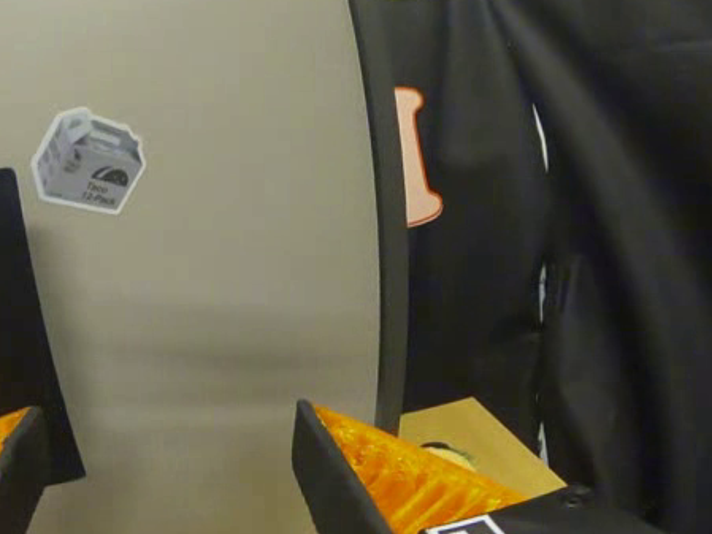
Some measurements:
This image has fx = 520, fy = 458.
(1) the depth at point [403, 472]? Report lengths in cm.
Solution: 11.5 centimeters
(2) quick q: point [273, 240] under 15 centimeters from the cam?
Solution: no
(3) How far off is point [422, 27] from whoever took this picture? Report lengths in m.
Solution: 1.047 meters
